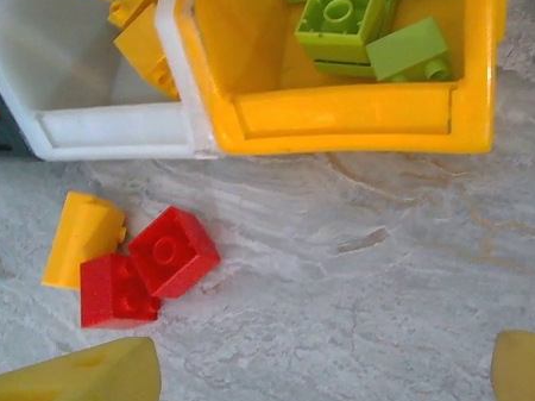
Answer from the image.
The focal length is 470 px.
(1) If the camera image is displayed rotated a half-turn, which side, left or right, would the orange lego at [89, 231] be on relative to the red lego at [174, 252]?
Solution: right
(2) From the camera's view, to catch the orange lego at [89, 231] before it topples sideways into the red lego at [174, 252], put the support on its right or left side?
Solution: right
